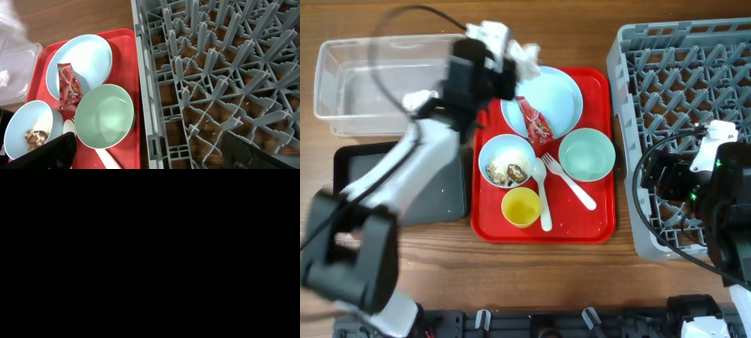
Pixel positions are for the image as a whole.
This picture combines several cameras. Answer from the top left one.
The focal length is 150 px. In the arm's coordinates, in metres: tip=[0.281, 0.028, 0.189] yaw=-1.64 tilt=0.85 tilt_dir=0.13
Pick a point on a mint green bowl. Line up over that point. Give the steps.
Mint green bowl: at (104, 115)
Where the gripper would land: (172, 145)
Offset right in the picture ≈ -0.142 m
Offset up in the picture ≈ 0.058 m
Picture right, in the arm's axes = (cos(yaw), sin(yaw)) = (cos(-1.64), sin(-1.64)) = (-0.069, -0.998)
Picture up, in the arm's axes = (-sin(yaw), cos(yaw)) = (0.998, -0.069)
Move = offset right × picture right + offset up × picture up = -0.142 × (-0.069, -0.998) + 0.058 × (0.998, -0.069) = (0.068, 0.138) m
Goal = tip + move = (0.281, 0.028) + (0.068, 0.138) = (0.349, 0.166) m
Distance to move = √(0.068² + 0.138²) = 0.154 m
Lined up before moving (within 0.02 m)? 0.154 ≥ 0.02, so no
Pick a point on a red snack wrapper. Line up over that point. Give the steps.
Red snack wrapper: at (68, 87)
Where the gripper would land: (172, 145)
Offset right in the picture ≈ -0.226 m
Offset up in the picture ≈ 0.120 m
Picture right, in the arm's axes = (cos(yaw), sin(yaw)) = (cos(-1.64), sin(-1.64)) = (-0.069, -0.998)
Picture up, in the arm's axes = (-sin(yaw), cos(yaw)) = (0.998, -0.069)
Move = offset right × picture right + offset up × picture up = -0.226 × (-0.069, -0.998) + 0.120 × (0.998, -0.069) = (0.135, 0.217) m
Goal = tip + move = (0.281, 0.028) + (0.135, 0.217) = (0.416, 0.245) m
Distance to move = √(0.135² + 0.217²) = 0.256 m
Lined up before moving (within 0.02 m)? 0.256 ≥ 0.02, so no
